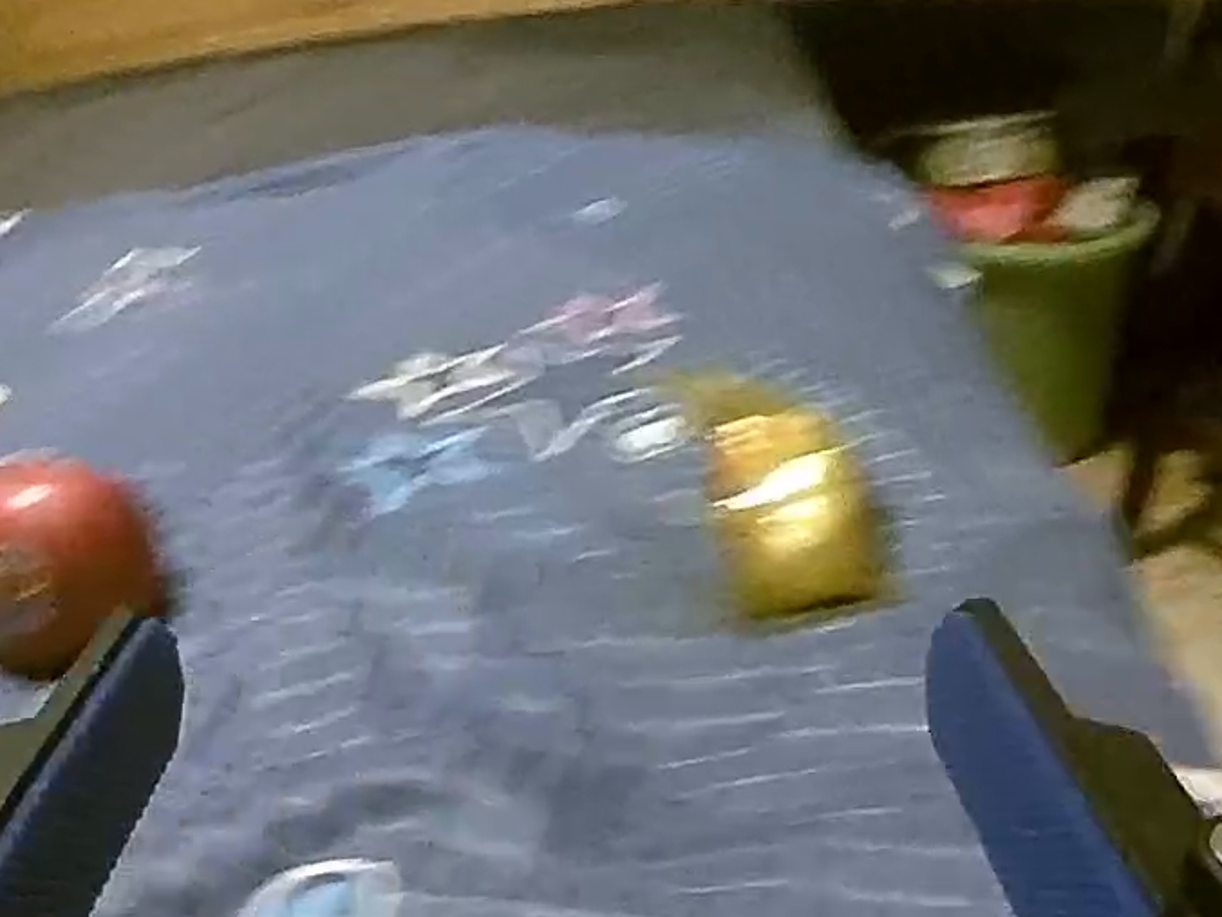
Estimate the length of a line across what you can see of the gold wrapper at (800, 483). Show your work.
True size ≈ 4.7 cm
Edges: (707, 507), (861, 469)
Apparent size = sqrt((861 - 707)^2 + (507 - 469)^2) = 159 px
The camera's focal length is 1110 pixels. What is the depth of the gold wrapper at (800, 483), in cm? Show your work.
Distance from the camera = focal length * true size / apparent size = 1110 * 4.7 / 159 = 32.8 cm
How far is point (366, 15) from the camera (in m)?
1.92
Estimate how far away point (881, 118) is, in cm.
136.2
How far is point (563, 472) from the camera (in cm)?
39.4
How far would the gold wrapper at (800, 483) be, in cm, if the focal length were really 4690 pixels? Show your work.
Distance from the camera = focal length * true size / apparent size = 4690 * 4.7 / 159 = 138.6 cm
